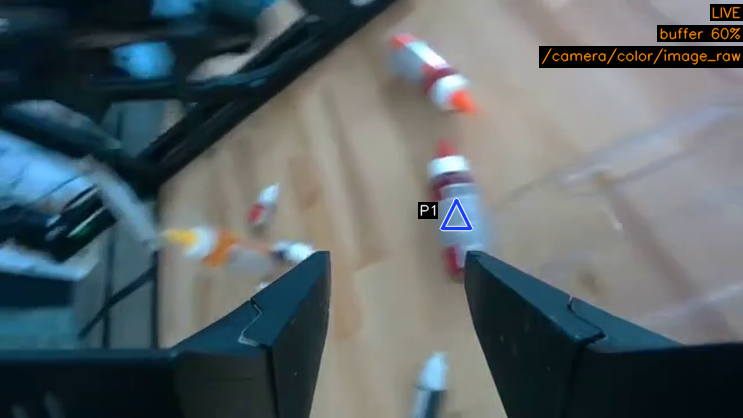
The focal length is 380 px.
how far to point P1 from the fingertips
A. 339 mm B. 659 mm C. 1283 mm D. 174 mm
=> D
